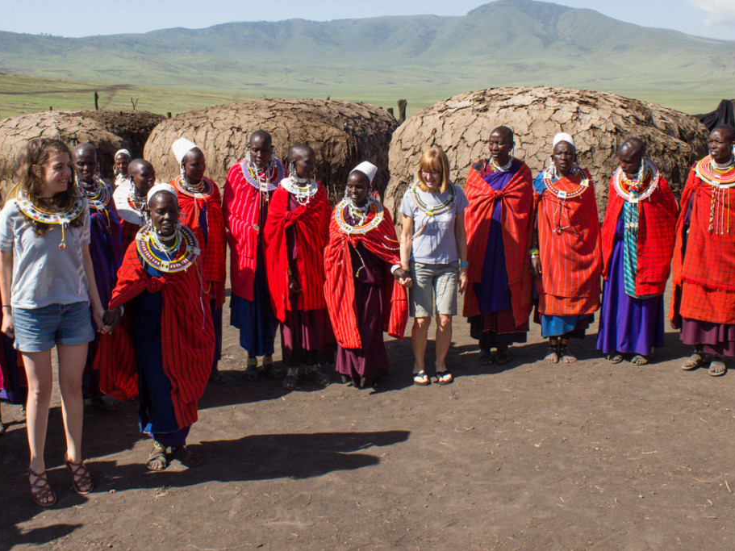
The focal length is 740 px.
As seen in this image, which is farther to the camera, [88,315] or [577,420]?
[577,420]

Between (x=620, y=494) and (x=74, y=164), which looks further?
(x=74, y=164)

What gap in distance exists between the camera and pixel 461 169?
8.94 metres

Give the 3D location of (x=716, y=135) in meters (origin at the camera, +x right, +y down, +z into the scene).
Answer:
(2.62, -1.05, 5.61)

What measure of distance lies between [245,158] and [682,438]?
12.1 feet

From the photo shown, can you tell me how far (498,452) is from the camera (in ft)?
14.9

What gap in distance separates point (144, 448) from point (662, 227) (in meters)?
4.24

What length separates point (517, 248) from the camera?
600 cm

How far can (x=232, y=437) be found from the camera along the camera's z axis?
4876 millimetres

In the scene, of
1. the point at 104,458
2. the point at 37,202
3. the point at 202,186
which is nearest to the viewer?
the point at 37,202

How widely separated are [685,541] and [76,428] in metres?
3.16

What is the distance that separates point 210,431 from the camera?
498cm

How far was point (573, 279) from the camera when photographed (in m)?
6.00

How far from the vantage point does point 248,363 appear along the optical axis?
604 cm

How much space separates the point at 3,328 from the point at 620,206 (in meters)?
4.52

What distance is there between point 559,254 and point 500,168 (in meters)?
0.84

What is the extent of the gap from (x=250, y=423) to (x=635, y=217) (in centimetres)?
337

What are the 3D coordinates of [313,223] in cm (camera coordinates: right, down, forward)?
(-41, -40, 567)

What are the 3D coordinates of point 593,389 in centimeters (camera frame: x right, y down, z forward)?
(167, 84, 553)

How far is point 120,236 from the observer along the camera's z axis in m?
5.12

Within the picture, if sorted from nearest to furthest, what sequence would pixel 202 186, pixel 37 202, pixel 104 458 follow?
1. pixel 37 202
2. pixel 104 458
3. pixel 202 186

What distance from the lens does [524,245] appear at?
6040 millimetres

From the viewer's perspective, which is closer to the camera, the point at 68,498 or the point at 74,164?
the point at 68,498
